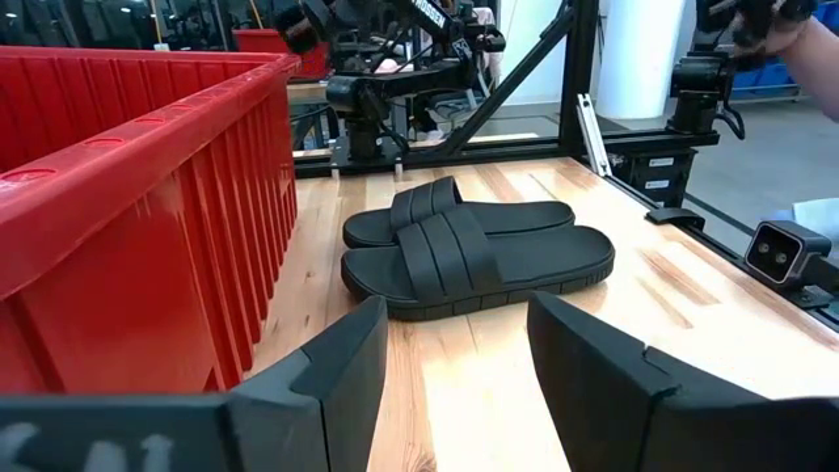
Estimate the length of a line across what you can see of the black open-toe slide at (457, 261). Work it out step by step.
Real size ≈ 25.3 cm
Opposite edges: (346, 284), (599, 232)
Size in pixels = √((599 - 346)² + (284 - 232)²) = 258 px
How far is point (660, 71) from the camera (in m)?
3.438
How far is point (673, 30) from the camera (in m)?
3.296
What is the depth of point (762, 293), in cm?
38.0
